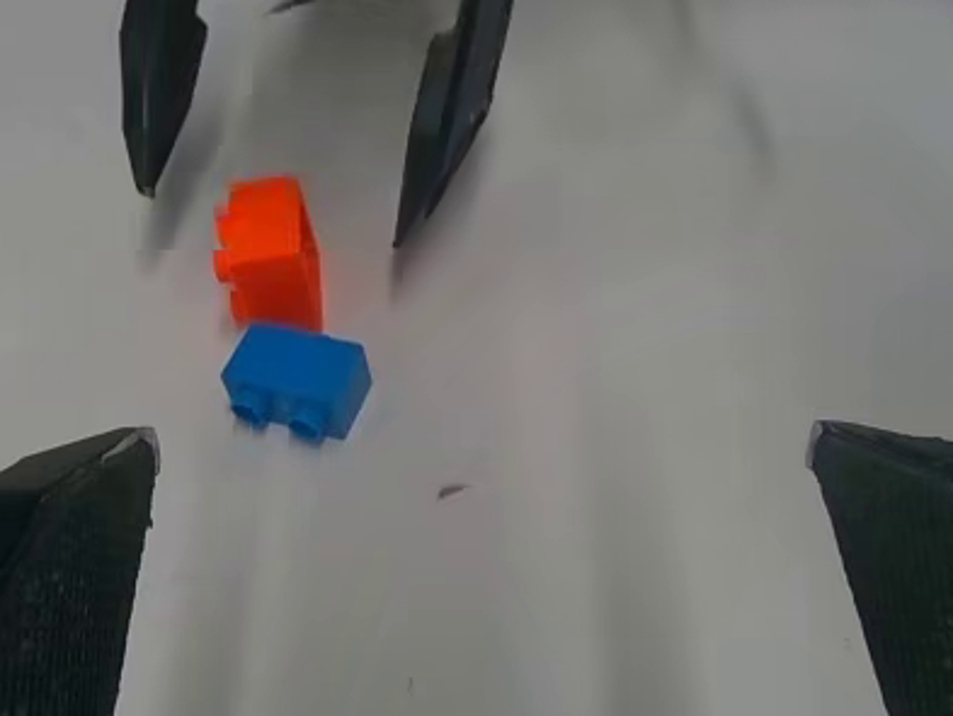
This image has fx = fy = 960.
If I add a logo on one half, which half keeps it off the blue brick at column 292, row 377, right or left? Right
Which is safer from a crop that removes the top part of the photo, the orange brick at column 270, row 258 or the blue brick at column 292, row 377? The blue brick
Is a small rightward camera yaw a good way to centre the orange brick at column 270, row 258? No
